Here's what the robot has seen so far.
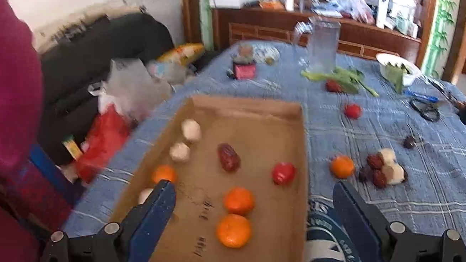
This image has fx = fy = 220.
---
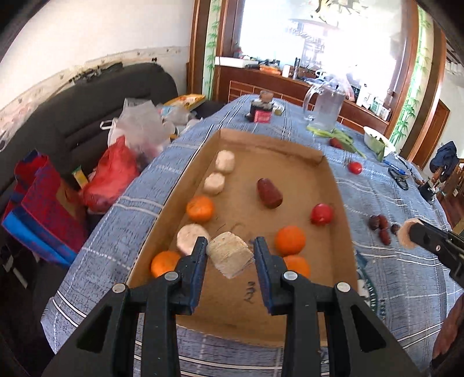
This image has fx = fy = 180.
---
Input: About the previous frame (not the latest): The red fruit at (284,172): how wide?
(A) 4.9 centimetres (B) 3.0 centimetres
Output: (B)
